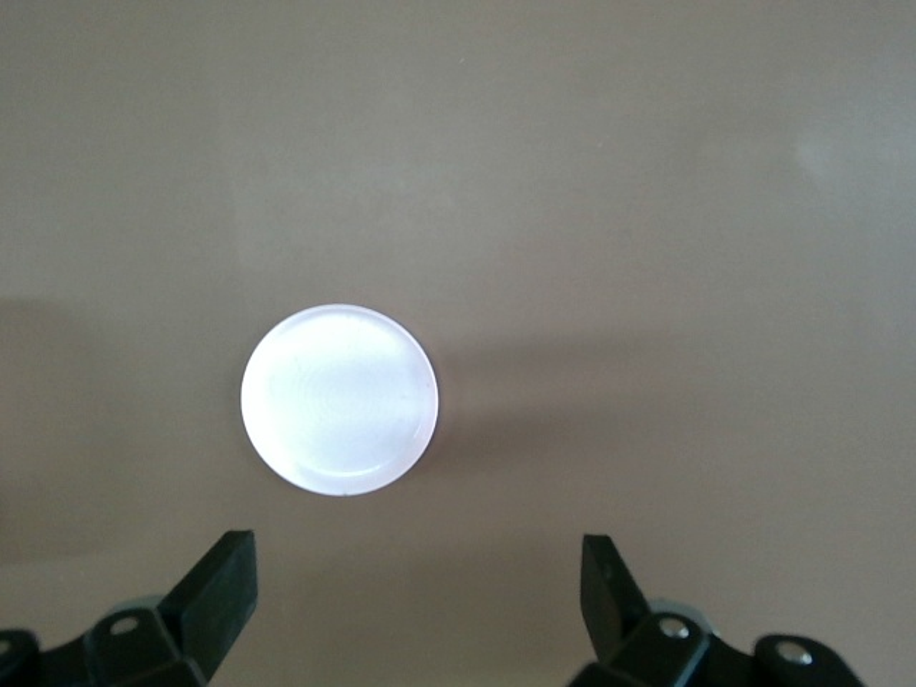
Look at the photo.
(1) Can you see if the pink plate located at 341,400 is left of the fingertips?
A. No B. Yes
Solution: B
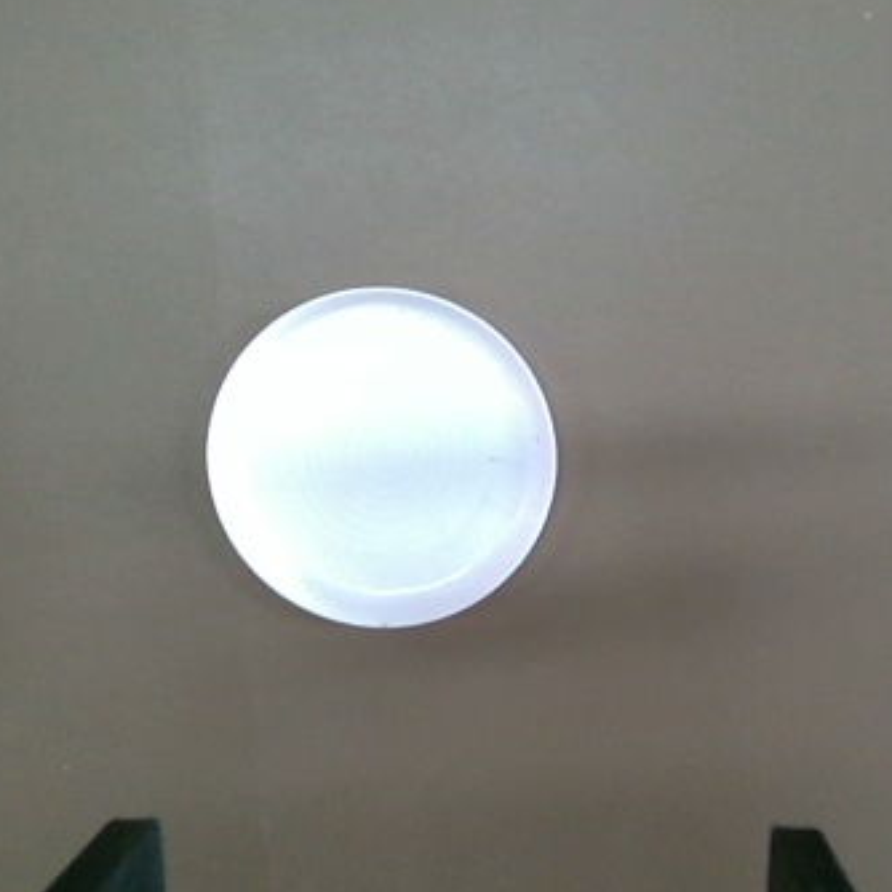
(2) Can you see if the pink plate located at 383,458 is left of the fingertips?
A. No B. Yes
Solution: B
